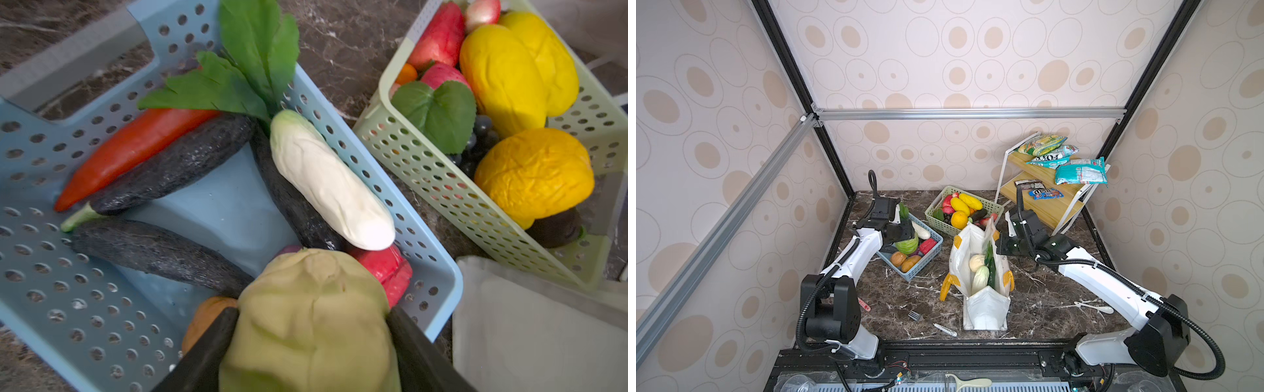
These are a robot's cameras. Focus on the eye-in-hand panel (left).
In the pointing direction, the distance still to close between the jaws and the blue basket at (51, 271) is 4.5 cm.
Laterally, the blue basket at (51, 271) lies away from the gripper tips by 16.4 cm to the left.
